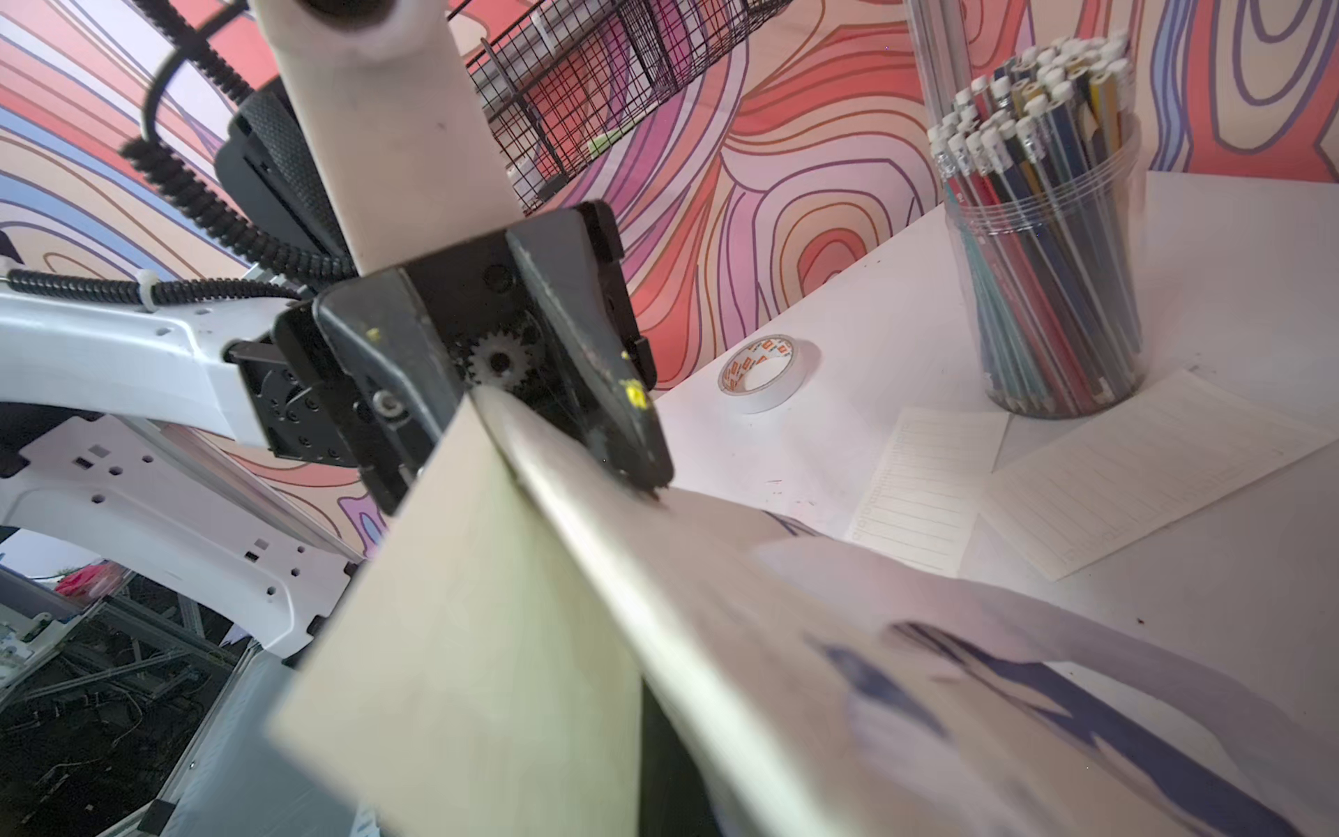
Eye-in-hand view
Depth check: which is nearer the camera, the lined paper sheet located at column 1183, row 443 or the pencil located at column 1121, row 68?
the pencil
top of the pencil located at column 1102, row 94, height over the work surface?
around 187 mm
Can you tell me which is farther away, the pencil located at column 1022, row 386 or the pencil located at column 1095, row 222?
the pencil located at column 1022, row 386
